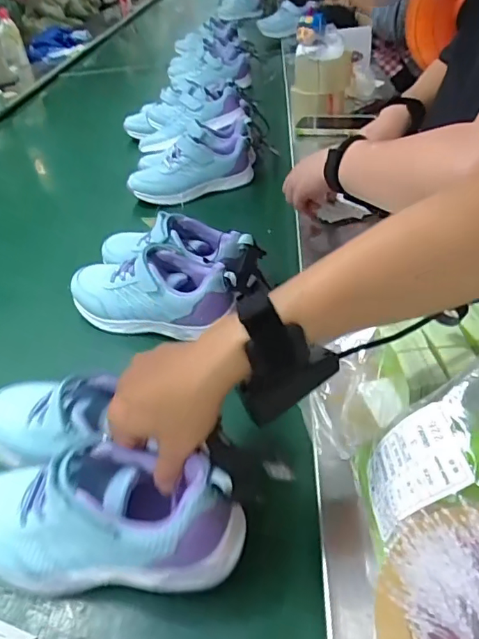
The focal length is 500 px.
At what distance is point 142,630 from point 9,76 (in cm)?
213.7

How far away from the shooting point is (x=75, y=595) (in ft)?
1.149

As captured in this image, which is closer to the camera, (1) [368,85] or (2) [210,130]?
(2) [210,130]

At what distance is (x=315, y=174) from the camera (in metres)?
0.596

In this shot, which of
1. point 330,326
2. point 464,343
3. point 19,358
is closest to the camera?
point 330,326

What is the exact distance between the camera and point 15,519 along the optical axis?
1.162 feet

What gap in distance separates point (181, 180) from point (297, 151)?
10.76 inches

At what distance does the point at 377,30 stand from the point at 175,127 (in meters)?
0.964

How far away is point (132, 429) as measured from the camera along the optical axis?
12.71 inches

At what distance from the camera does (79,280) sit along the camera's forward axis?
1.959 feet

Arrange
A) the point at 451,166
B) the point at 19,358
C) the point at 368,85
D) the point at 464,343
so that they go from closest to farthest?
the point at 464,343 → the point at 451,166 → the point at 19,358 → the point at 368,85

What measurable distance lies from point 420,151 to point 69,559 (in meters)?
0.439

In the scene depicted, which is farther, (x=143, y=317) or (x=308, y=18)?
(x=308, y=18)

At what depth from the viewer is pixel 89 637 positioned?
0.331 metres

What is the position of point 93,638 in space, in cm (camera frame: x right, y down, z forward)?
(-9.7, 21.2, 33.0)

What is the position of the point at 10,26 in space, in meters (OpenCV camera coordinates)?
(-0.917, -1.174, 1.997)

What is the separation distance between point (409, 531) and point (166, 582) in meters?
0.198

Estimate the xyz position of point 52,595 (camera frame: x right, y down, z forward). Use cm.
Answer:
(-13.2, 19.4, 35.1)

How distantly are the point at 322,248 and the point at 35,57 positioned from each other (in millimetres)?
2203

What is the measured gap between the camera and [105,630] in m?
0.333

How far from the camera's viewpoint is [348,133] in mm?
948

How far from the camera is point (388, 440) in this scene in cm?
30.4

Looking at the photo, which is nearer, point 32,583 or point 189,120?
point 32,583
